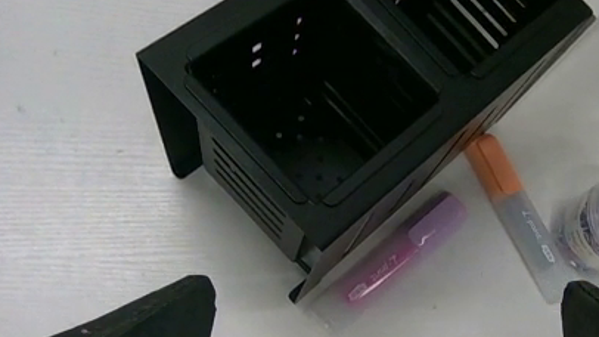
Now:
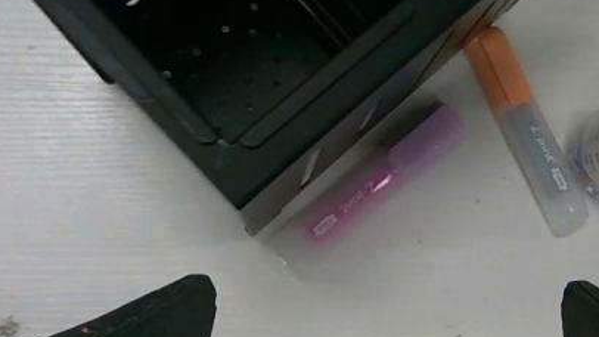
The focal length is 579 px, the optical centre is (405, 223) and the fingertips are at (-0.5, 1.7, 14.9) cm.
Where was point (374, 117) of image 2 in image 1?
[402, 198]
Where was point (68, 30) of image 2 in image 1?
[203, 125]
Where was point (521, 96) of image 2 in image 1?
[513, 187]
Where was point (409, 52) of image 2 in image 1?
[437, 143]
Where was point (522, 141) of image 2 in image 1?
[515, 224]
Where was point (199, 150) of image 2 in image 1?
[295, 207]
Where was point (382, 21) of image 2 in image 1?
[420, 120]
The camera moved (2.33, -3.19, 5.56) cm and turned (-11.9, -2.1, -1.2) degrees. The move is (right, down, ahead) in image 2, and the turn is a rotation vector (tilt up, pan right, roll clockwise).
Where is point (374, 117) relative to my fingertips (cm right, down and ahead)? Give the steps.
Same point in image 1: (402, 198)
Lens distortion: small
Without the rotation = (402, 198) rotated by (11.9, 2.1, 1.2) degrees = (425, 75)
Parallax in x = 425 - 374 = 51 px
Pixels from centre = 425 - 405 = 20 px
Depth = (focal length * move right - pixels from centre * move ahead) / parallax = (579 * 2.33 - 20 * 5.56) / 51 = (1349.07 - 111.2) / 51 = 1237.87 / 51 = 24.3 cm
Right of the camera = (x - centre x) * depth / focal length = (374 - 405) * 24.3 / 579 = -1.3 cm
Down from the camera = (y - centre y) * depth / focal length = (117 - 223) * 24.3 / 579 = -4.4 cm
From the fingertips = (right, down, depth) - fingertips = (-1.3, -4.4, 24.3) - (-0.5, 1.7, 14.9) = (-0.8, -6.1, 9.4) cm
Between the fingers? no
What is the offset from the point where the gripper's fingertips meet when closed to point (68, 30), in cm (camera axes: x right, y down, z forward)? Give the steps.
Same point in image 1: (203, 125)
Lens distortion: small
Without the rotation = (203, 125) rotated by (11.9, 2.1, 1.2) degrees = (219, -7)
Parallax in x = 219 - 68 = 151 px
Pixels from centre = 219 - 405 = -186 px
Depth = (focal length * move right - pixels from centre * move ahead) / parallax = (579 * 2.33 - (-186) * 5.56) / 151 = (1349.07 - (-1034.16)) / 151 = 2383.23 / 151 = 15.8 cm
Right of the camera = (x - centre x) * depth / focal length = (68 - 405) * 15.8 / 579 = -9.2 cm
Down from the camera = (y - centre y) * depth / focal length = (30 - 223) * 15.8 / 579 = -5.3 cm
From the fingertips = (right, down, depth) - fingertips = (-9.2, -5.3, 15.8) - (-0.5, 1.7, 14.9) = (-8.7, -7.0, 0.9) cm
Between the fingers? no
